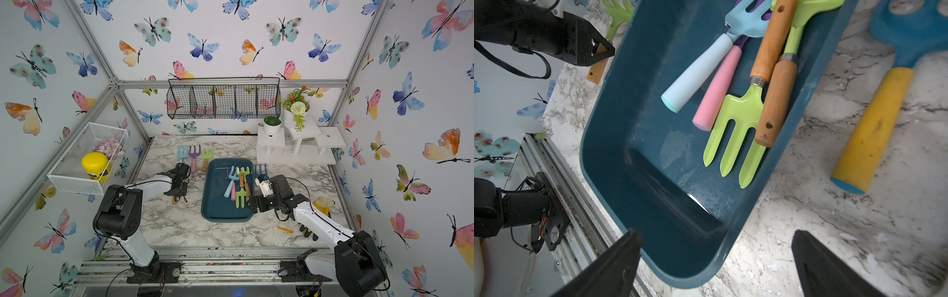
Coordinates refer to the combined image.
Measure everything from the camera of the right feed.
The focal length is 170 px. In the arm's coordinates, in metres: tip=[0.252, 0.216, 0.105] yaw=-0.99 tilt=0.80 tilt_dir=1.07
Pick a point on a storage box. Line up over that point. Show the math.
Storage box: pixel (607, 128)
Where the gripper would land: (726, 233)
Offset right in the picture ≈ -0.205 m
Offset up in the picture ≈ 0.107 m
Picture right, in the arm's axes = (cos(yaw), sin(yaw)) = (cos(-0.99), sin(-0.99)) = (0.549, -0.836)
Picture up, in the arm's axes = (-sin(yaw), cos(yaw)) = (0.836, 0.549)
Move = offset right * picture right + offset up * picture up = -0.205 * (0.549, -0.836) + 0.107 * (0.836, 0.549) = (-0.023, 0.230) m
Target = tip + move = (0.252, 0.216) + (-0.023, 0.230) = (0.229, 0.446) m
Distance to move = sqrt((-0.023)^2 + 0.230^2) = 0.231 m
Already lined up (within 0.02 m)? 0.231 >= 0.02, so no
